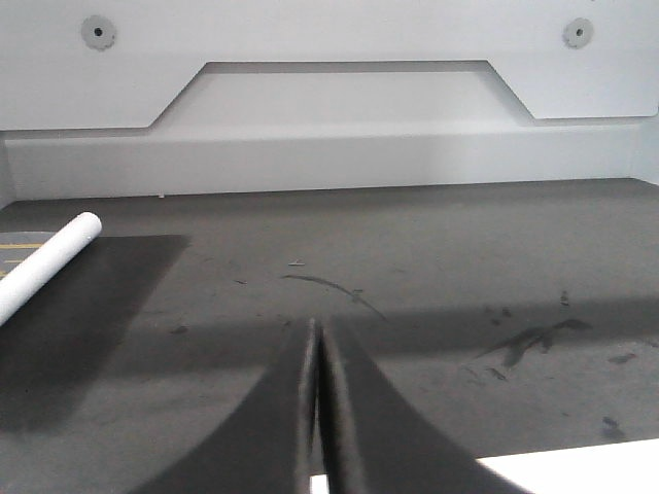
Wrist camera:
> please estimate depth for the spot at (514, 40)
[cm] Roughly is fine.
Somewhere near 94cm.
> Find the depth of the spot at (106, 388). [cm] Roughly is fine.
It's roughly 40cm from the lens.
> How far does the spot at (110, 96) lie from the point of view of this shot, in cm? Roughly is fine.
The camera is 89cm from the spot at (110, 96).
> Which is the closer of the two, the spot at (612, 118) or the spot at (122, 311)?
The spot at (122, 311).
> Find the distance between the spot at (427, 187) and the camera. [cm] Roughly is fine.
The depth is 102cm.
